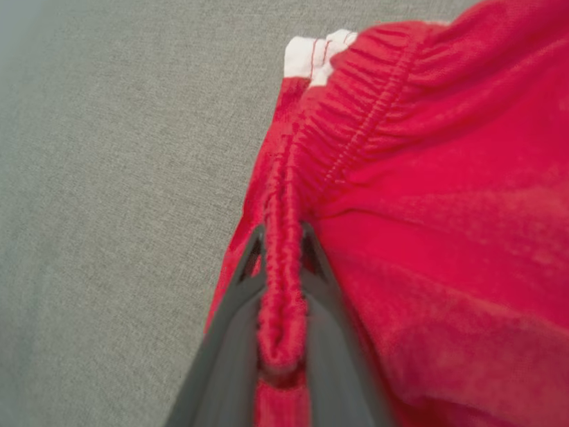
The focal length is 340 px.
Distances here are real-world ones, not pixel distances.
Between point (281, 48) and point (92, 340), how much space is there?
0.181 meters

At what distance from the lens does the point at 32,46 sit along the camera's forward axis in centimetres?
33.1

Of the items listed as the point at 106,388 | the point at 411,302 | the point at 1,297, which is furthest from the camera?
the point at 1,297

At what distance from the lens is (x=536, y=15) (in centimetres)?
10.7

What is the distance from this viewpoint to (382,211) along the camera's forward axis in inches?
4.86

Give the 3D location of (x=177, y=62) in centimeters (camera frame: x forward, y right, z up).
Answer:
(21.0, -6.8, 9.6)

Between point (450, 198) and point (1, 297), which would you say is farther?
point (1, 297)

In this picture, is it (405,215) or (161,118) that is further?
(161,118)

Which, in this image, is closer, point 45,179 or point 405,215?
point 405,215

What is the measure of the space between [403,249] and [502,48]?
0.241 ft

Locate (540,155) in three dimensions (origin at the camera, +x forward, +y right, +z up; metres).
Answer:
(0.105, 0.077, 0.018)

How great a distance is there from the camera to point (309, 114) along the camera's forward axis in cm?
12.7

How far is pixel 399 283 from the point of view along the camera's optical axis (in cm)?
11.2

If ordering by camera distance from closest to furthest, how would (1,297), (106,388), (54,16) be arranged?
(106,388) < (1,297) < (54,16)

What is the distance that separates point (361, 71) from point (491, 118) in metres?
0.047

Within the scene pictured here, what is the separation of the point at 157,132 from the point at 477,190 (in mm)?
165

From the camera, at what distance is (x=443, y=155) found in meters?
0.121

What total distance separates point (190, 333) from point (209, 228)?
1.84 inches

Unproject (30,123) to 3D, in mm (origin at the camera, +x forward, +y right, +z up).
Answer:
(270, -213, 75)

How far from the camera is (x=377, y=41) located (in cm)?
12.7

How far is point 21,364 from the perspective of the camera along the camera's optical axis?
0.620 feet

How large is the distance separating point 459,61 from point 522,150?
0.118 ft

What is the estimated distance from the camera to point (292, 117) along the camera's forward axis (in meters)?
0.133
